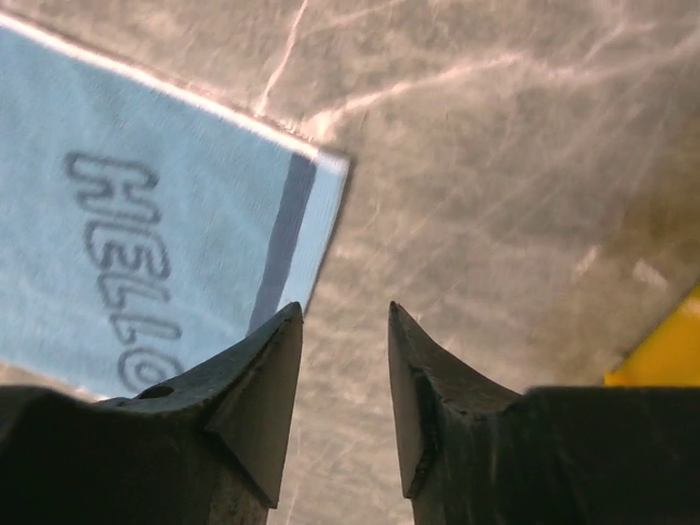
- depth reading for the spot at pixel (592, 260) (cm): 18.7
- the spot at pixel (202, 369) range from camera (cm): 9.0
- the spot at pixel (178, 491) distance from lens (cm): 5.8
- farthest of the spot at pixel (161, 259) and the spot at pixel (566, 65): spot at pixel (161, 259)
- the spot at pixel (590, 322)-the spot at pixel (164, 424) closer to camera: spot at pixel (164, 424)
